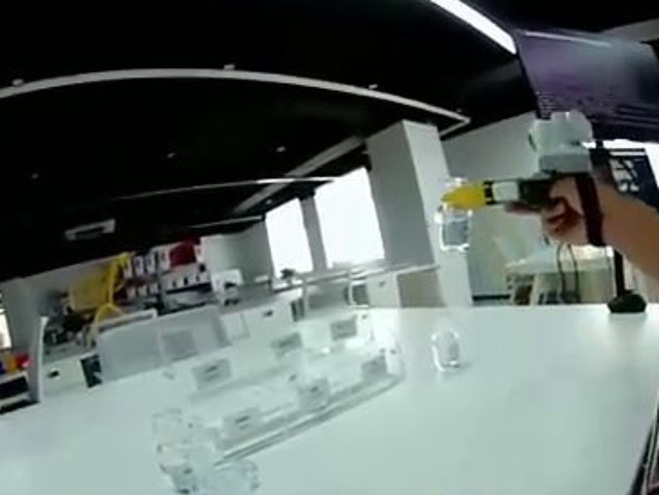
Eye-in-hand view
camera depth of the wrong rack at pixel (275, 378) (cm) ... 48
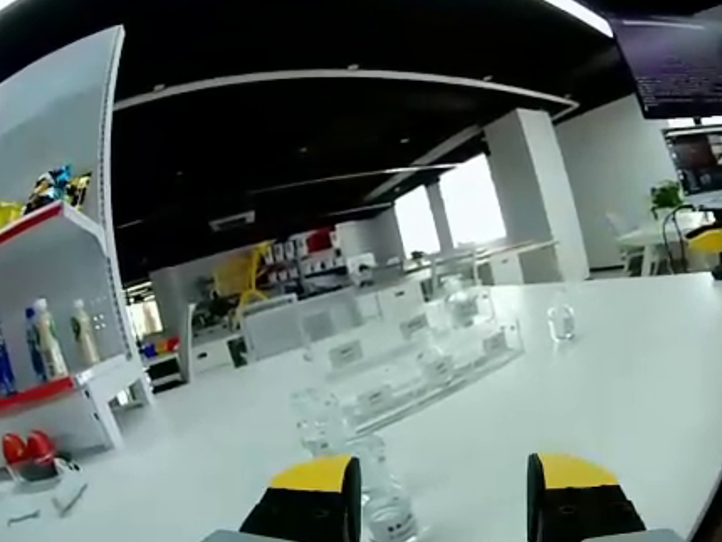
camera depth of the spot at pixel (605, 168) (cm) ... 415
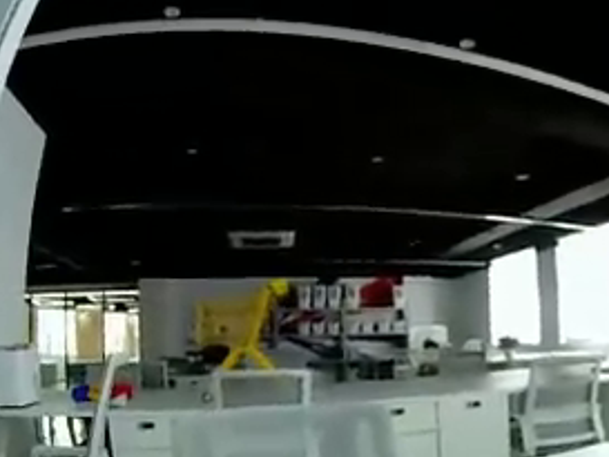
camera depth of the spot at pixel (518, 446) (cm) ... 212
